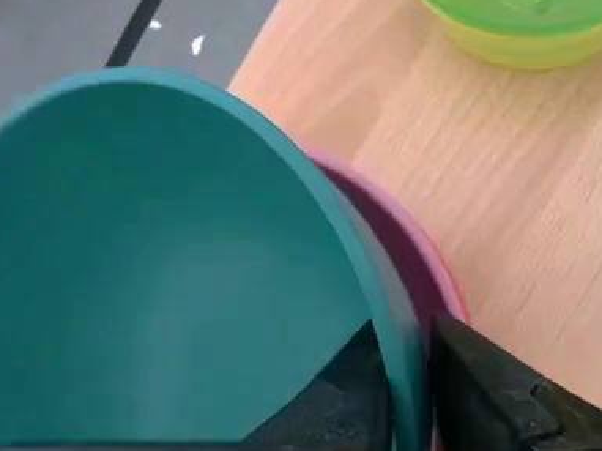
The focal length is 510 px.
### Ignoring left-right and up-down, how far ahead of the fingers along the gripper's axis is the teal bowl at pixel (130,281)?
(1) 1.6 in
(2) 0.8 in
1

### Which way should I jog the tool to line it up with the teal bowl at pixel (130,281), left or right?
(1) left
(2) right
1

